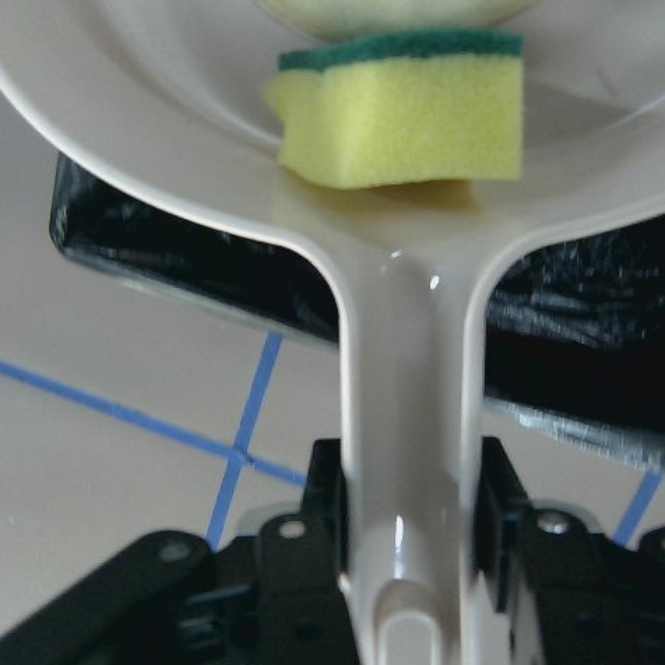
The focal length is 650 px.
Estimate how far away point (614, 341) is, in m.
0.245
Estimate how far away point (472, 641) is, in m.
0.146
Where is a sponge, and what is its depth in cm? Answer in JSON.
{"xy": [415, 105], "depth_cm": 16.4}
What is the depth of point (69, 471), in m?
0.446
